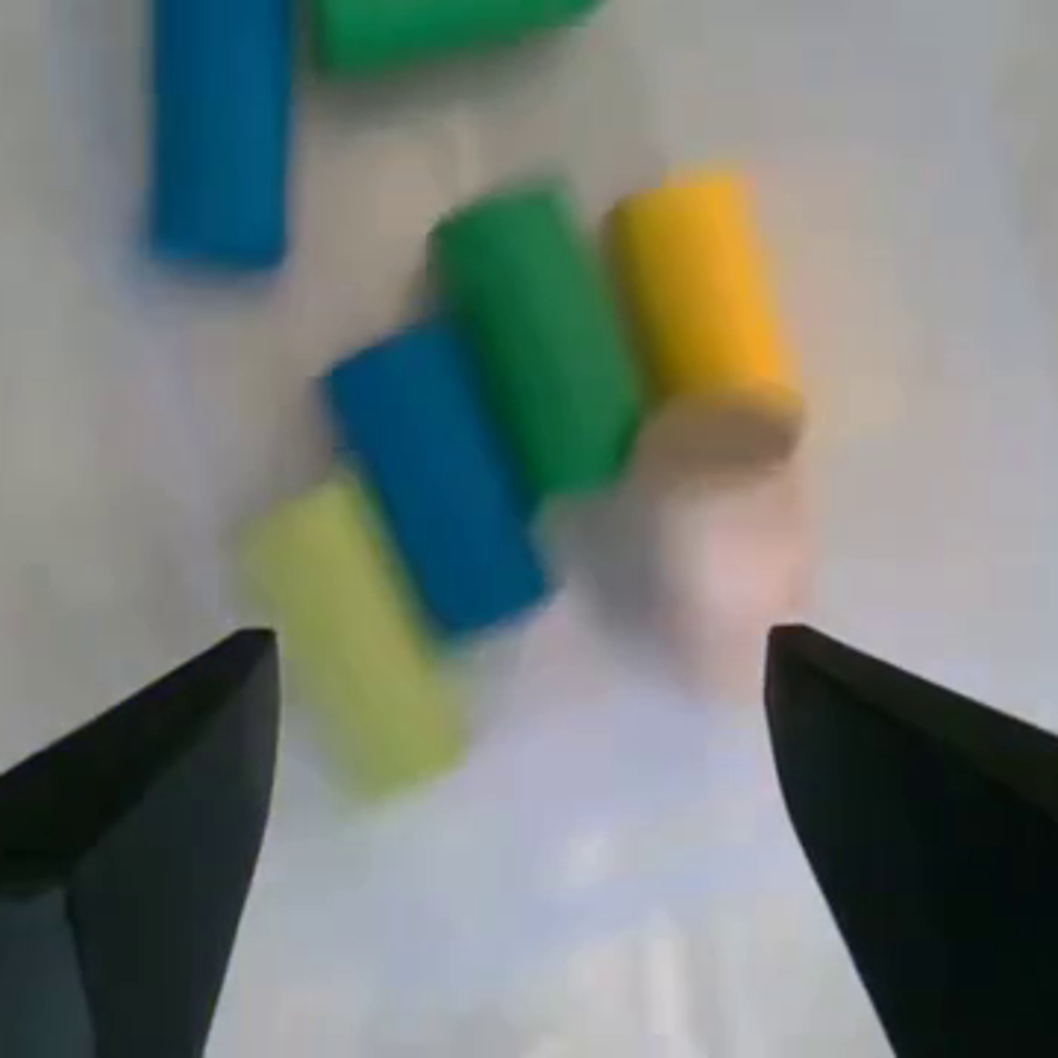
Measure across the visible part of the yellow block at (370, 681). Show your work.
Real size ≈ 5.9 cm
Edge pixels: (294, 503), (413, 782)
Size in the image = sqrt((413 - 294)^2 + (782 - 503)^2) = 303 px
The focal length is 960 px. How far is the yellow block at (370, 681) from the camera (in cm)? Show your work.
Depth = focal length * real size / size in the image = 960 * 5.9 / 303 = 18.7 cm
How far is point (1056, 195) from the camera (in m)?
0.249
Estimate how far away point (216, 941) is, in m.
0.086
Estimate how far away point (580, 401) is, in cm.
19.3
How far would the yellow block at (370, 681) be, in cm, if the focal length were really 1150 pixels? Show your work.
Depth = focal length * real size / size in the image = 1150 * 5.9 / 303 = 22.4 cm
